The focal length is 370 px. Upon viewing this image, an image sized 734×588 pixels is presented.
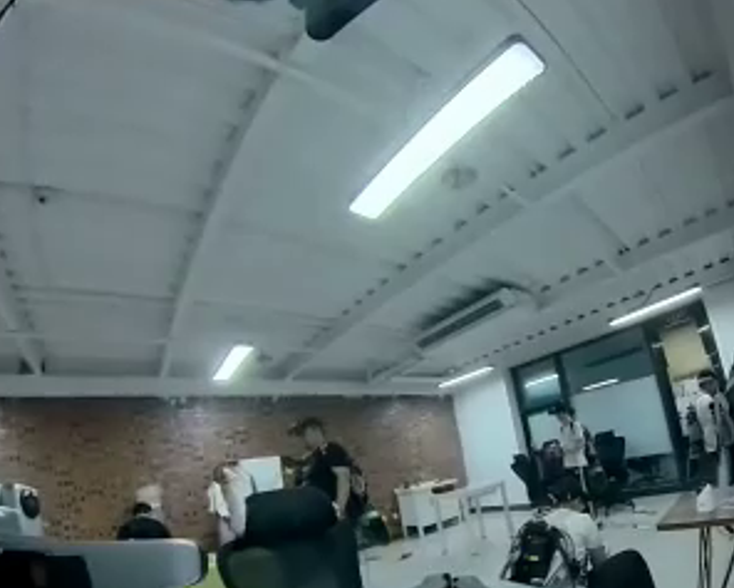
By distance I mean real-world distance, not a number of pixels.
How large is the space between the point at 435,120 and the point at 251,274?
2228 millimetres

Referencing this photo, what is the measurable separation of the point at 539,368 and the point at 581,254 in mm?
1973

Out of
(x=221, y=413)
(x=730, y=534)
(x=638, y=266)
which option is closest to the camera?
(x=730, y=534)

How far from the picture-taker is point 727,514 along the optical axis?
793 mm

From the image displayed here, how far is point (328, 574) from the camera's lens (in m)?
1.10

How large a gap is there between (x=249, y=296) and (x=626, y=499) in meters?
5.23

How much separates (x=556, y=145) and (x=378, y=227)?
4.639ft

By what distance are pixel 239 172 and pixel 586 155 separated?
6.862ft

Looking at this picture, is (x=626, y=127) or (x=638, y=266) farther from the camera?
(x=638, y=266)

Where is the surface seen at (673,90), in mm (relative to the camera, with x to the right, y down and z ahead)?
(1733, -1374, 1802)

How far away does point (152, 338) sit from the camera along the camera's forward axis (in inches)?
157.70

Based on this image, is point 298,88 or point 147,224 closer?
point 298,88

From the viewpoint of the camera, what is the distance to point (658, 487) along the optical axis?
3.56 m

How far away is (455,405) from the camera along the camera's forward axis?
5271 mm

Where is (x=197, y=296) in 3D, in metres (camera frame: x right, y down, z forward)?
(-1.572, -0.023, 3.520)

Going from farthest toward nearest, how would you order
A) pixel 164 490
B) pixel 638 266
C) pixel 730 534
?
pixel 164 490 > pixel 638 266 > pixel 730 534

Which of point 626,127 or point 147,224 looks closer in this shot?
point 626,127

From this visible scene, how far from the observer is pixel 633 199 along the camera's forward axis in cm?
276.4

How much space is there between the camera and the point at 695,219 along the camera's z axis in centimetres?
293.0

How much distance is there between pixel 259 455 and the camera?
4843mm

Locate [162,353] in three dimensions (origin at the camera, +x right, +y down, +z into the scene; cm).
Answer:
(-247.0, 60.5, 439.3)

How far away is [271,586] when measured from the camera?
0.98 meters

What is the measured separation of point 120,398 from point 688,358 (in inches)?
291.29
